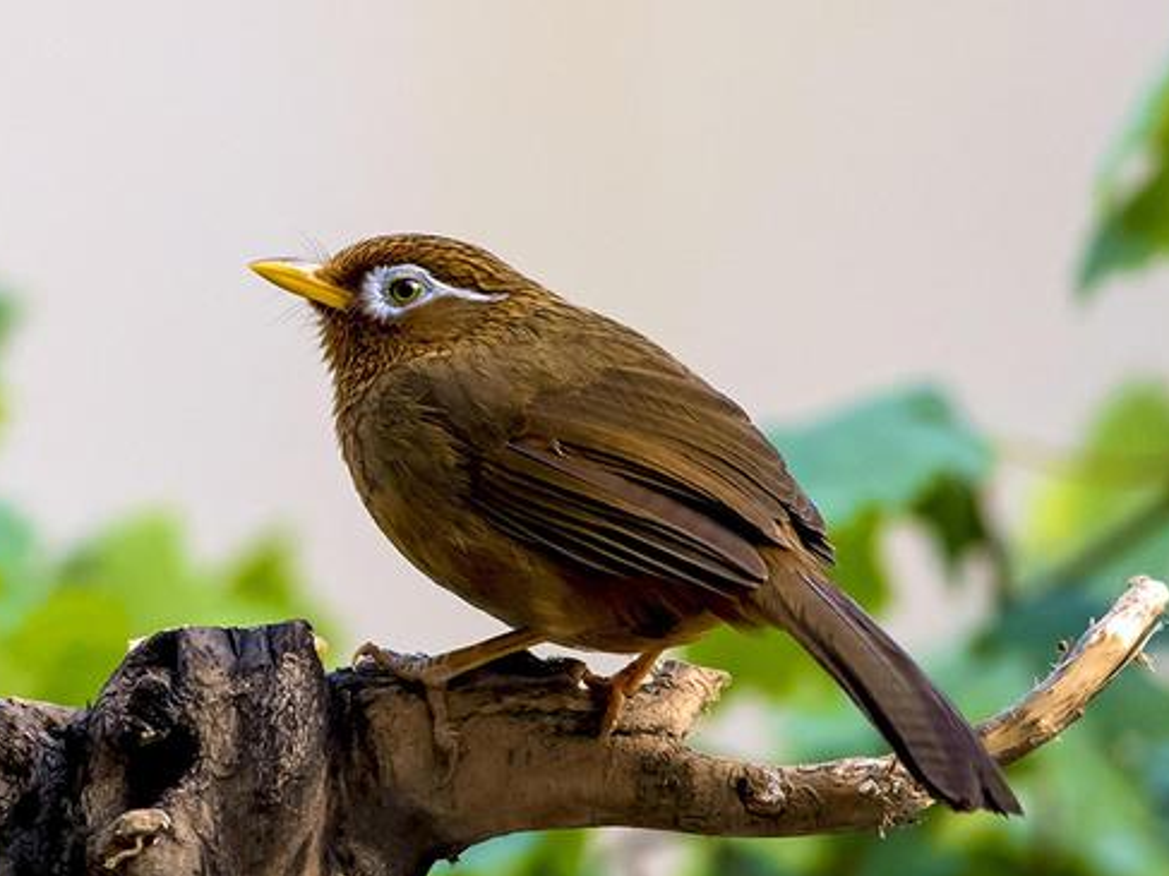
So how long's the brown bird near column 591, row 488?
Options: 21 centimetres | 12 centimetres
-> 21 centimetres
